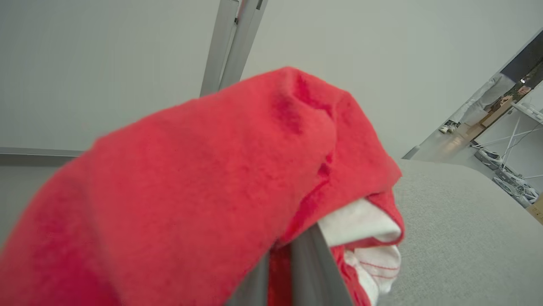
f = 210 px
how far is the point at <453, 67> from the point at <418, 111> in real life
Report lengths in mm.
174 millimeters.
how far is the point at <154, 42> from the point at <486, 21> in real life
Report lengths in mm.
866 millimeters.
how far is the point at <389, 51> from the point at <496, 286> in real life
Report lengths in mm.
529 millimeters.
